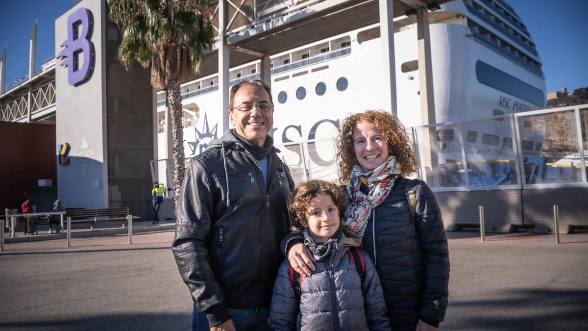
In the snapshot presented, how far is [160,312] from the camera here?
16.1 ft

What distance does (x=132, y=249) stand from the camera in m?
10.6

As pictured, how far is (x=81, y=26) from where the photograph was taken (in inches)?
848

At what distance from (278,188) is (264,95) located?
53cm

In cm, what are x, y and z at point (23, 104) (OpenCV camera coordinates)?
(-2615, -588, 4162)

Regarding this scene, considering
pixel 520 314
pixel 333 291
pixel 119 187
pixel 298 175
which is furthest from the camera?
pixel 119 187

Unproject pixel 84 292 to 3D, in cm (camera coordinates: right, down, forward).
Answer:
(-295, 178, 604)

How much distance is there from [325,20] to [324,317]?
14.7 meters

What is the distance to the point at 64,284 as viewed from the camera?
261 inches

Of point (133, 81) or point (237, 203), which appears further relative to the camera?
point (133, 81)

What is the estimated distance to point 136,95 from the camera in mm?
21312

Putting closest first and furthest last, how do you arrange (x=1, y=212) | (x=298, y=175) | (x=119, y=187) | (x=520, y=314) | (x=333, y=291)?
(x=333, y=291), (x=520, y=314), (x=298, y=175), (x=119, y=187), (x=1, y=212)

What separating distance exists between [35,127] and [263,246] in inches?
1185

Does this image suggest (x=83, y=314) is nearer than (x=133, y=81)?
Yes

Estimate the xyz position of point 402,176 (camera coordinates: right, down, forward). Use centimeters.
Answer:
(60, 6, 240)

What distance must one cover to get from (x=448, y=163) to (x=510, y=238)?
330 centimetres

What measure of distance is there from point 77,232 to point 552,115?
52.8ft

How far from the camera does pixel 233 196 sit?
220 cm

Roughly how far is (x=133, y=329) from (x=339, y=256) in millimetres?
3056

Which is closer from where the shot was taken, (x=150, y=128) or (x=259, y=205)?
(x=259, y=205)

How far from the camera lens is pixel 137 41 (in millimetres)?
15141

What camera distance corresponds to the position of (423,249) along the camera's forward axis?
225 centimetres

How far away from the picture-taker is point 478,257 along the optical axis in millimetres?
7707
